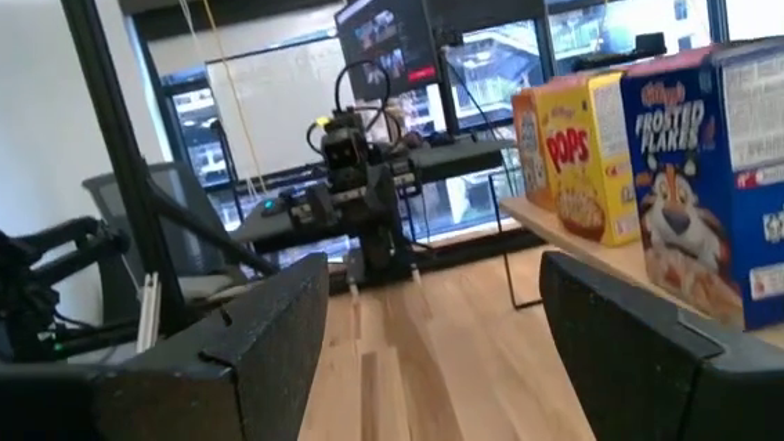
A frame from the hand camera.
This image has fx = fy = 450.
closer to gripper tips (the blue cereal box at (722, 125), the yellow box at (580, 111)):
The blue cereal box.
